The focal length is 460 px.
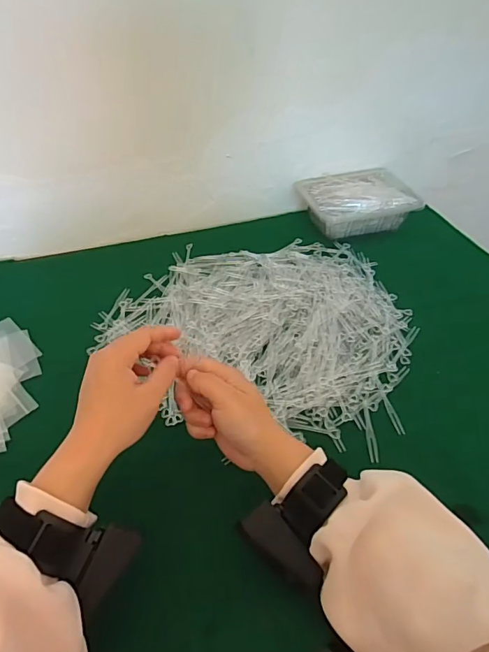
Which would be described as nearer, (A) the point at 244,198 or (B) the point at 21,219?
(B) the point at 21,219

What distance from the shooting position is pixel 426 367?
559mm

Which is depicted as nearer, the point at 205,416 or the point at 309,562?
the point at 309,562

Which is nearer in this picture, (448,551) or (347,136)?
(448,551)

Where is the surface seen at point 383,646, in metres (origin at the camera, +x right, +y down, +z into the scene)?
(0.098, 0.227, 0.331)

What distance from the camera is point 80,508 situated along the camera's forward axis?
34.6cm

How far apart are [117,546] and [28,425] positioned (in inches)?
8.33

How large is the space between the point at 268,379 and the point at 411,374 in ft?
0.566

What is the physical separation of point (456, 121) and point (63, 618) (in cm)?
88.1

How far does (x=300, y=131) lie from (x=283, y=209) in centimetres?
13.2

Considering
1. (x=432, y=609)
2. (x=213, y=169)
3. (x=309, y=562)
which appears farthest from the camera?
(x=213, y=169)

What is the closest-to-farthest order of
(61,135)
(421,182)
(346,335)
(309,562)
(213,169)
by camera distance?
(309,562)
(346,335)
(61,135)
(213,169)
(421,182)

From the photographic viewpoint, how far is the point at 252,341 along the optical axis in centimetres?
57.9

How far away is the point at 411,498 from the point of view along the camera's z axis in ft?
1.168

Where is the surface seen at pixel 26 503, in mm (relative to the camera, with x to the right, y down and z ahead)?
(-155, 127, 330)

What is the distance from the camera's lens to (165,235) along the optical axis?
2.543 ft

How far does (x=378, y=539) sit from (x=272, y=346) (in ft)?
0.887

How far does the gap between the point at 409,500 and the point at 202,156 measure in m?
0.566

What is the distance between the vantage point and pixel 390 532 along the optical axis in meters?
0.349

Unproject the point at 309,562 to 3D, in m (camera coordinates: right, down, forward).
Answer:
(0.050, 0.183, 0.361)

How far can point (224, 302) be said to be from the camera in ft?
2.031

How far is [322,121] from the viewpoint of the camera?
0.719m

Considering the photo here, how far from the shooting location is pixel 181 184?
2.415 feet
